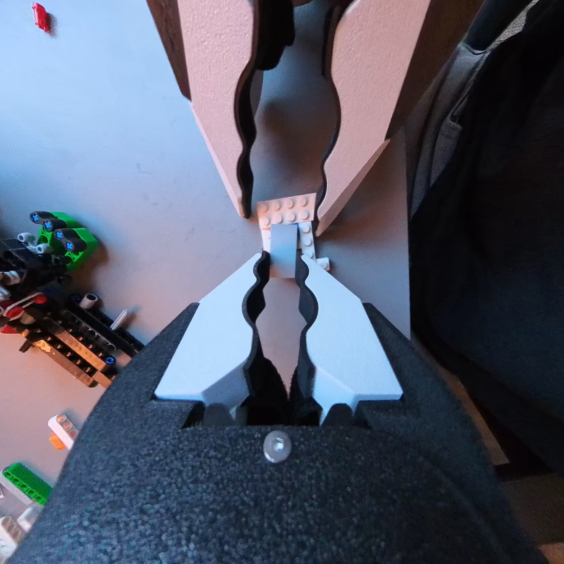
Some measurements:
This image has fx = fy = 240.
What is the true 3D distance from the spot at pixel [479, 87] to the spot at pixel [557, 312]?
about 203 mm
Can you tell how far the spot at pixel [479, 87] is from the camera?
about 211 mm
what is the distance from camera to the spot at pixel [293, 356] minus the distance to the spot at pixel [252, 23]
about 98 mm
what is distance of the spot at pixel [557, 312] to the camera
about 146 mm
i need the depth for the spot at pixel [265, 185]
about 149 mm
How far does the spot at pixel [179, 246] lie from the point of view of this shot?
about 159 mm
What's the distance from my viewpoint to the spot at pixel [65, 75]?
about 140 mm
